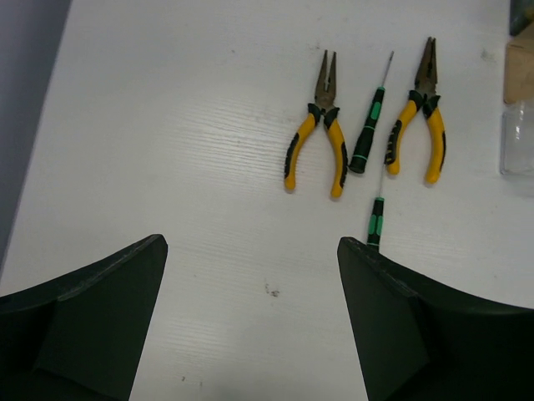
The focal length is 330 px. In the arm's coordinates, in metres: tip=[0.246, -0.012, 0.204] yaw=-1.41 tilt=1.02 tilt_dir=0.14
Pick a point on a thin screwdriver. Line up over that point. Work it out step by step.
Thin screwdriver: pixel (367, 134)
Spot straight below the gripper: (252, 247)
Gap right in the picture ≈ 0.119 m
Gap up in the picture ≈ 0.118 m
Picture right, in the arm's axes = (cos(yaw), sin(yaw)) = (cos(-1.41), sin(-1.41)) = (0.160, -0.987)
Picture up, in the arm's axes = (-sin(yaw), cos(yaw)) = (0.987, 0.160)
Move = gap right × picture right + gap up × picture up = 0.119 × (0.160, -0.987) + 0.118 × (0.987, 0.160) = (0.136, -0.099) m
Target = tip + move = (0.246, -0.012) + (0.136, -0.099) = (0.382, -0.111) m
Distance to move = √(0.136² + (-0.099)²) = 0.168 m
Lined up to begin with (within 0.02 m)? 0.168 ≥ 0.02, so no
